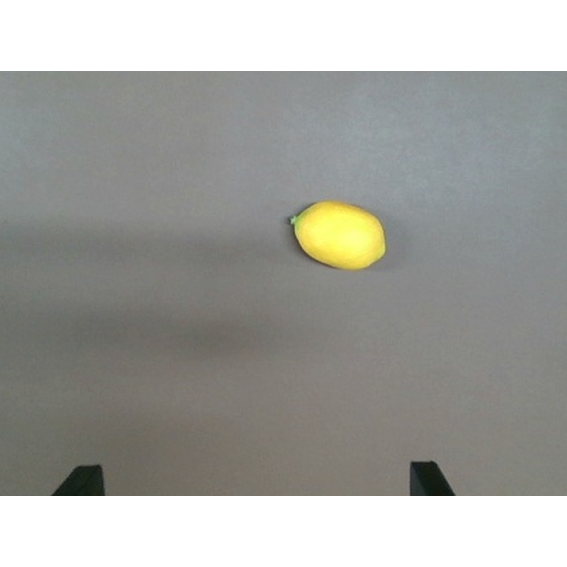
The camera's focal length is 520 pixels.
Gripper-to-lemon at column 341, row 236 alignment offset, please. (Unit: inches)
2.3 inches right and 2.5 inches up.

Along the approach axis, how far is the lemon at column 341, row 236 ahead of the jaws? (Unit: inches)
About 12.7 inches.

